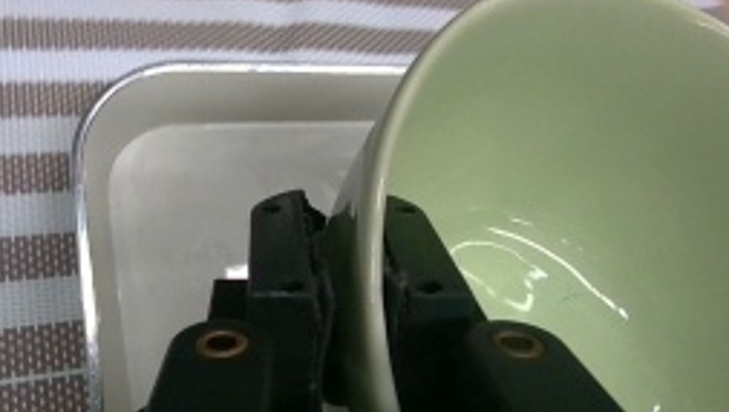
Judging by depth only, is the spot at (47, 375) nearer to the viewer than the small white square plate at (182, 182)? yep
